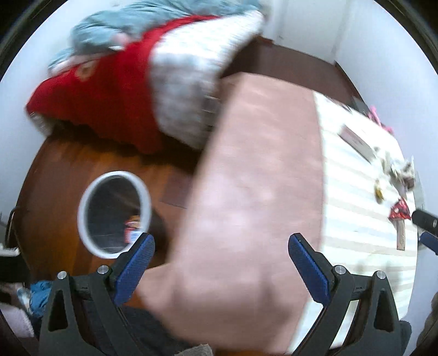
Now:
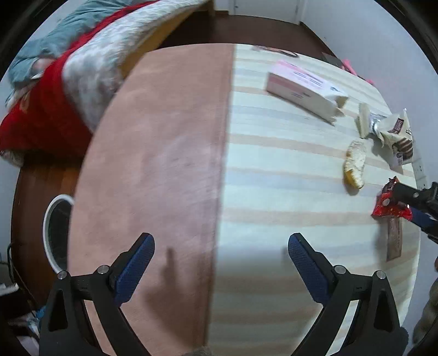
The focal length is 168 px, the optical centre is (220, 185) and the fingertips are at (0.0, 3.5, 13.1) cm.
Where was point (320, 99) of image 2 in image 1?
[367, 147]
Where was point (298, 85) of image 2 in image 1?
[358, 137]
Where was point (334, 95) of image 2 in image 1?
[374, 146]
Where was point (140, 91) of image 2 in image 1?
[259, 107]
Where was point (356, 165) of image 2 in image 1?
[381, 187]
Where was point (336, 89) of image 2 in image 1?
[375, 142]
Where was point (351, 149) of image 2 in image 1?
[379, 178]
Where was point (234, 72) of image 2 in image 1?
[319, 116]
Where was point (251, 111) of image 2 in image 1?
[333, 146]
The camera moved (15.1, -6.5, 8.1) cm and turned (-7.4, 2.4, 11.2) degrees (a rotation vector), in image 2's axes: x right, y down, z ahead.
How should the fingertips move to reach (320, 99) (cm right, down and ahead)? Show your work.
Match in image 1: (367, 147)
Lens distortion: too large to triangulate
Estimated depth: about 16.0 cm
Right of the camera: about 12.4 cm
Down from the camera: about -10.6 cm
From the fingertips = (right, down, depth) - fingertips = (12.4, -10.6, 16.0) - (0.0, 3.5, 13.1) = (12.4, -14.1, 2.9) cm
Is that point where the fingertips would close? no
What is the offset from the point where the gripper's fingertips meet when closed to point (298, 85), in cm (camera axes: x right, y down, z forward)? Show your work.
Match in image 1: (358, 137)
Lens distortion: too large to triangulate
Estimated depth: about 16.0 cm
Right of the camera: about 9.4 cm
Down from the camera: about -12.0 cm
From the fingertips = (right, down, depth) - fingertips = (9.4, -12.0, 16.0) - (0.0, 3.5, 13.1) = (9.4, -15.5, 2.9) cm
Is that point where the fingertips would close? no
